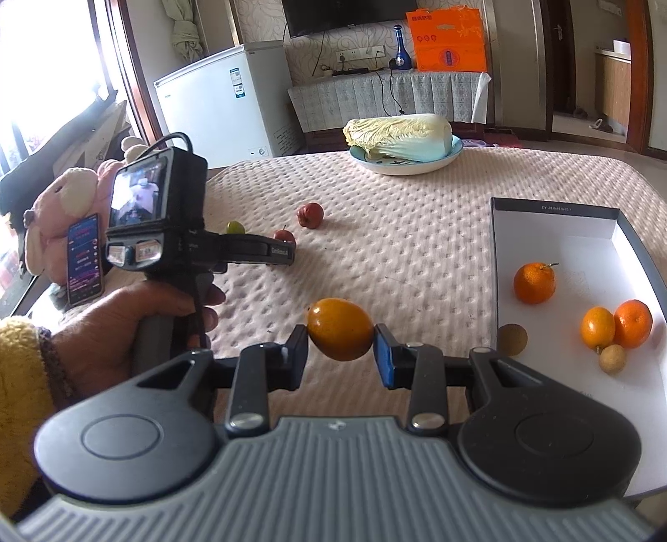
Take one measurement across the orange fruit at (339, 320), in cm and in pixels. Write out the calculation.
True size ≈ 2.9 cm
Opposite edges: (339, 298), (339, 361)
Size in pixels = 361 − 298 = 63 px
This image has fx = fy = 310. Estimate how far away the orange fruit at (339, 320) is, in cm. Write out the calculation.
Depth = focal length × true size ÷ size in pixels = 310 × 2.9 ÷ 63 = 14.3 cm
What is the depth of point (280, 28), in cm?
182.8
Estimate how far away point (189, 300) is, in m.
0.191
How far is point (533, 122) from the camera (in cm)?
171.3
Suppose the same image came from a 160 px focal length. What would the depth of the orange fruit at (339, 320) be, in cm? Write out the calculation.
Depth = focal length × true size ÷ size in pixels = 160 × 2.9 ÷ 63 = 7.4 cm
